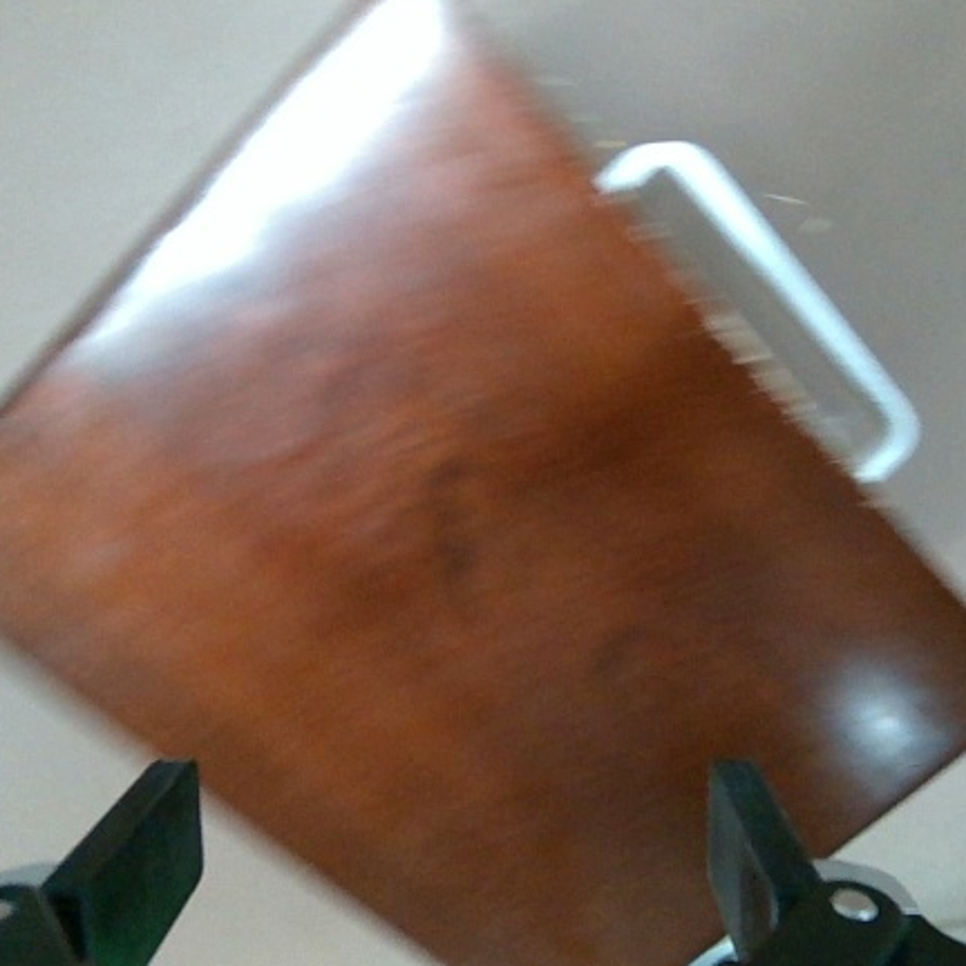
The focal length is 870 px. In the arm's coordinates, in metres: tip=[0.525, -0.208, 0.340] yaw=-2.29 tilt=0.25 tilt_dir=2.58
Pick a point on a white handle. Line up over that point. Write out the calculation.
White handle: at (698, 175)
Where the gripper would land: (462, 510)
Error right in the image ≈ 0.095 m
Error up in the image ≈ 0.104 m
Image right, in the arm's axes = (cos(yaw), sin(yaw)) = (cos(-2.29), sin(-2.29)) = (-0.659, -0.752)
Image up, in the arm's axes = (-sin(yaw), cos(yaw)) = (0.752, -0.659)
Move = error right * image right + error up * image up = 0.095 * (-0.659, -0.752) + 0.104 * (0.752, -0.659) = (0.016, -0.140) m
Goal = tip + move = (0.525, -0.208) + (0.016, -0.140) = (0.541, -0.348) m
Length of the move = sqrt(0.016^2 + (-0.140)^2) = 0.141 m
Lined up already (within 0.02 m)? 0.141 >= 0.02, so no
